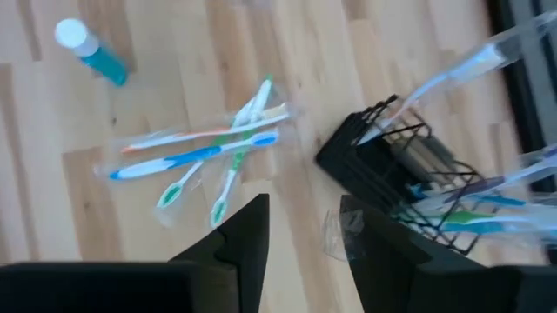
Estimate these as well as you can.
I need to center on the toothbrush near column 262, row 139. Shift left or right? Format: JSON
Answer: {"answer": "left"}
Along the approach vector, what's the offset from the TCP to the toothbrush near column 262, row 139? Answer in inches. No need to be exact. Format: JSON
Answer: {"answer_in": 8}
